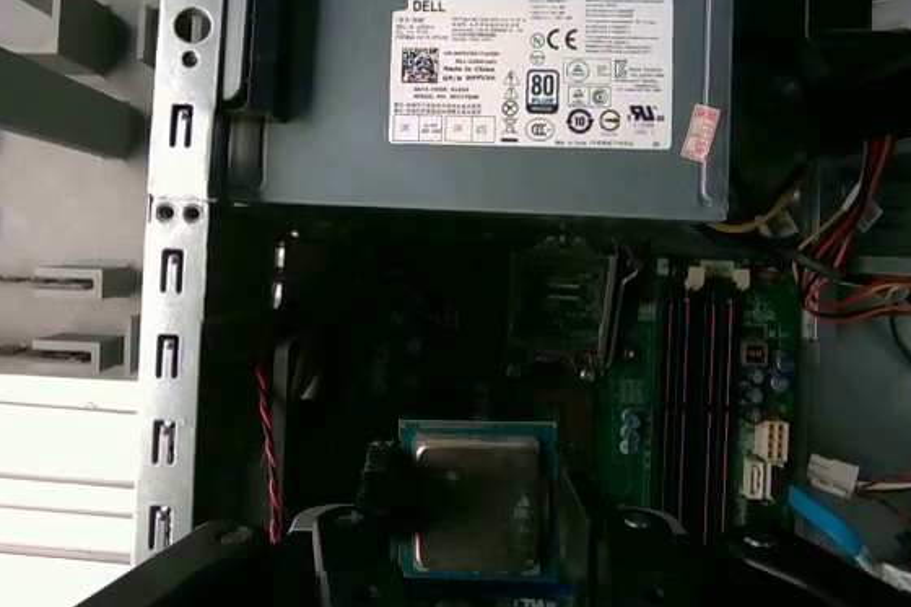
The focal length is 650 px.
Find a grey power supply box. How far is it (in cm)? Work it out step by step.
Pixel: (524, 69)
Opposite edges: (313, 63), (730, 76)
Span in pixels = √((730 − 313)² + (76 − 63)²) = 417 px
Physical span ≈ 11.5 cm
Depth = focal length × physical span ÷ span in pixels = 650 × 11.5 ÷ 417 = 17.9 cm
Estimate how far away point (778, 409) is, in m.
0.31
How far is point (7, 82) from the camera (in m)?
0.24
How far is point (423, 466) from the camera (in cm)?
14.9
